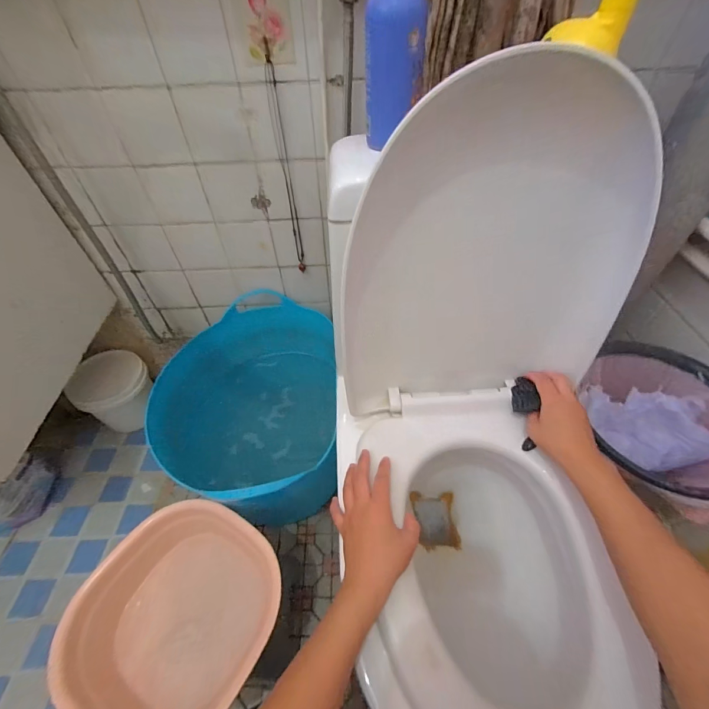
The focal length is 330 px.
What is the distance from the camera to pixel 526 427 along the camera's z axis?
0.480 m

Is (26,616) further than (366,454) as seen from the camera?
Yes

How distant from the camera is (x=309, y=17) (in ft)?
1.528

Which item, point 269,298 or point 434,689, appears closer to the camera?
point 434,689

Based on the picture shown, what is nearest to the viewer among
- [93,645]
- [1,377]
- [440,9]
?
[440,9]

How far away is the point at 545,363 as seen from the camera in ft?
1.606

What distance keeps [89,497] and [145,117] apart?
3.049 ft

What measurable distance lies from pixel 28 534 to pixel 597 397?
50.42 inches

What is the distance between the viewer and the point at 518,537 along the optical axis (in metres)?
0.563

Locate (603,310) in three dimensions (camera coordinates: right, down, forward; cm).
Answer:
(31.2, -5.5, 41.7)

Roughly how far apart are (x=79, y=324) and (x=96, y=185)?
0.281 m

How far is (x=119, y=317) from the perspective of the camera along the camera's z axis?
87.4 centimetres

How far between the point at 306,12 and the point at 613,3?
37.8cm

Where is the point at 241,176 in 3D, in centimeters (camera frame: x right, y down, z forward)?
(-21.1, -33.4, 62.1)

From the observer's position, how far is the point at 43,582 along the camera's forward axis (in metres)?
0.728

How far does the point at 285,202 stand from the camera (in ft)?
2.133

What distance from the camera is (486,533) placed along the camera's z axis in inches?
23.63

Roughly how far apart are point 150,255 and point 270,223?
28.9cm

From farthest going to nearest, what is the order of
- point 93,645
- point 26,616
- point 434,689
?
point 26,616, point 93,645, point 434,689

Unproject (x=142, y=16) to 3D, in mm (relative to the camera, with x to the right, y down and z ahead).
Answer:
(-297, -473, 465)

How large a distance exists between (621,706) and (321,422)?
2.038 feet

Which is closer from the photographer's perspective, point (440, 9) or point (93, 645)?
point (440, 9)

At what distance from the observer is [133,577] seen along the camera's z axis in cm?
54.4
